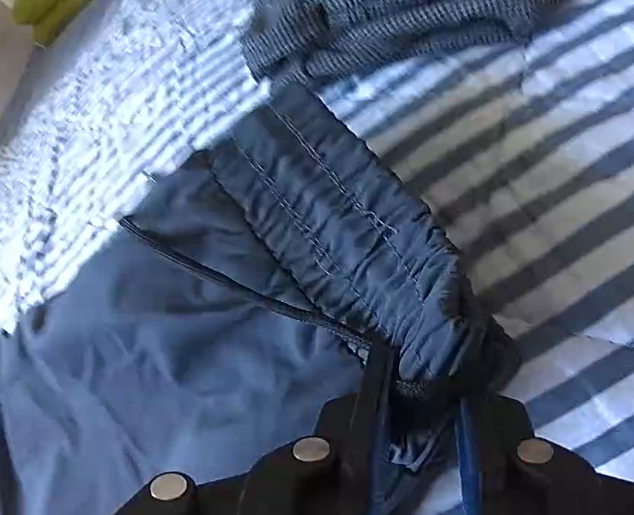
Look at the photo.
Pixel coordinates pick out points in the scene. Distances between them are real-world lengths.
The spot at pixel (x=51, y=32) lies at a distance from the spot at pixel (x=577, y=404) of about 64.4 inches.
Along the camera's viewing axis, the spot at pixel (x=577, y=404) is 4.7 inches out.
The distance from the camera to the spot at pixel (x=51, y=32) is 47.5 inches.
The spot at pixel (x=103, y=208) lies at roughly 13.9 inches from the camera.
